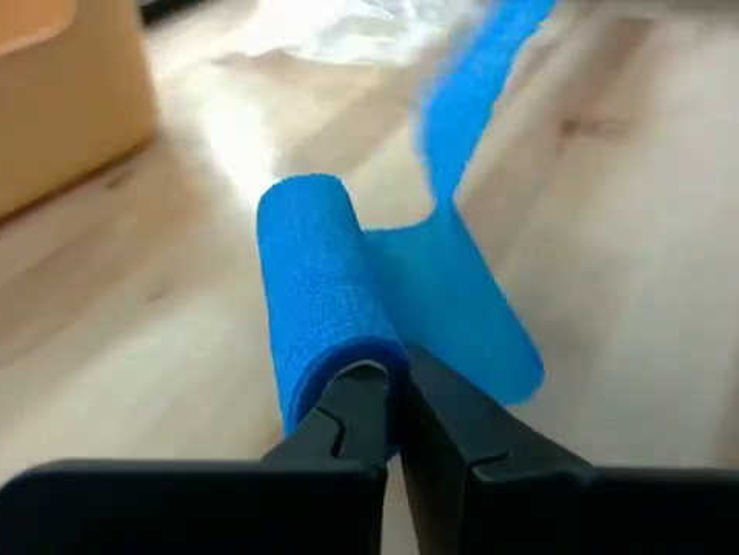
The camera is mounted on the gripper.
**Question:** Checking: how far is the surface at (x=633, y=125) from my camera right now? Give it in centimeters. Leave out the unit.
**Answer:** 26.5

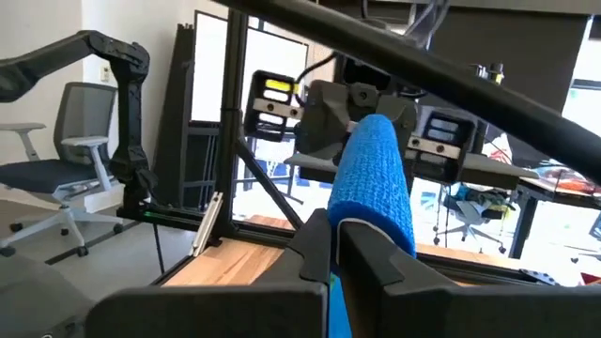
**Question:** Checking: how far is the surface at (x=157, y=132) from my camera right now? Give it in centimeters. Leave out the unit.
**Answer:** 283.8

